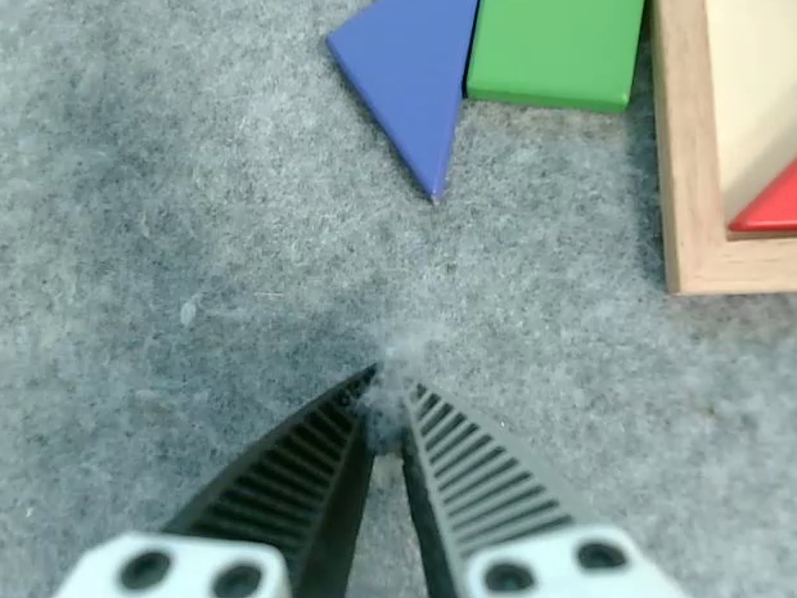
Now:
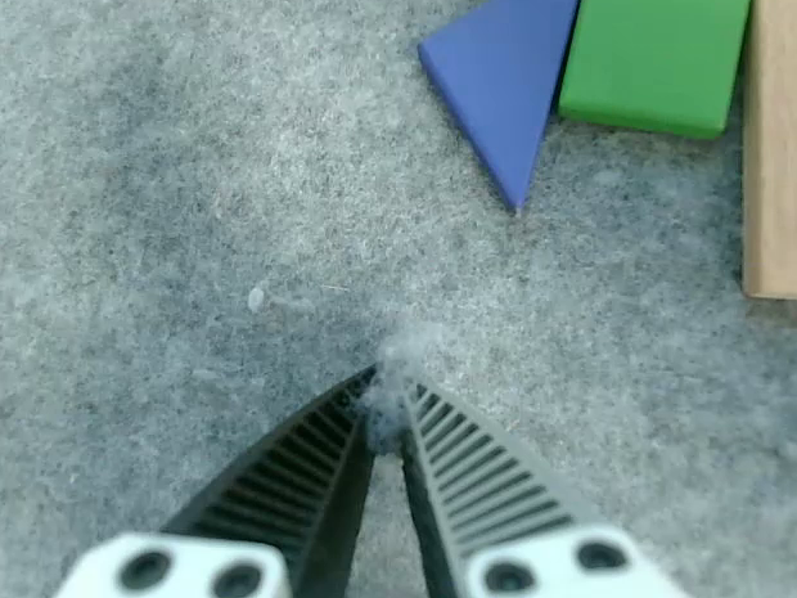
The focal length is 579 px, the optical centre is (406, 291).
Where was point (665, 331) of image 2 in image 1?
[592, 302]
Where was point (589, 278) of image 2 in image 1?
[514, 258]
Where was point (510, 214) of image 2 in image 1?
[432, 202]
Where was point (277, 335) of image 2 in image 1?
[216, 347]
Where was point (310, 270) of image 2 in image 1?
[242, 279]
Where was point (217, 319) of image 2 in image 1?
[156, 338]
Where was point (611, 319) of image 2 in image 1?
[539, 296]
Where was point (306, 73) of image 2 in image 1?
[219, 83]
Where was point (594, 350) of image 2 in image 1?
[526, 329]
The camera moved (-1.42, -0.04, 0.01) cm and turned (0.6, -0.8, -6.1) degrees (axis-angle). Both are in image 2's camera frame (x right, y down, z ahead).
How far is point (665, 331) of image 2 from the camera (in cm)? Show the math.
Same point in image 1: (592, 302)
Lens distortion: small
Corrected for the turn = (592, 302) rotated by (-0.6, 0.8, 6.1) degrees = (598, 328)
Parallax in x = 598 − 665 = -67 px
Pixels from centre = 598 − 406 = 192 px
Depth = (focal length × move right − pixels from centre × move ahead) ÷ parallax = (579 × (-1.42) − 192 × 0.01) ÷ (-67) = (-822.18 − 1.92) ÷ (-67) = -824.1 ÷ (-67) = 12.3 cm
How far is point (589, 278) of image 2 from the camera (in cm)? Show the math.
Same point in image 1: (514, 258)
Lens distortion: small
Corrected for the turn = (514, 258) rotated by (-0.6, 0.8, 6.1) degrees = (525, 276)
Parallax in x = 525 − 589 = -64 px
Pixels from centre = 525 − 406 = 119 px
Depth = (focal length × move right − pixels from centre × move ahead) ÷ parallax = (579 × (-1.42) − 119 × 0.01) ÷ (-64) = (-822.18 − 1.19) ÷ (-64) = -823.37 ÷ (-64) = 12.9 cm
